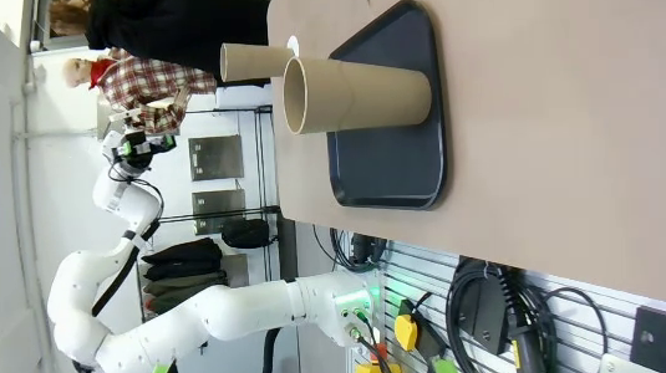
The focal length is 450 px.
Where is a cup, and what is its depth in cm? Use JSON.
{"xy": [333, 95], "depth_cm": 44.2}
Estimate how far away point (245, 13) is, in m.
1.76
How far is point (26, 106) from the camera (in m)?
3.85
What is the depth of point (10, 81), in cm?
339.3
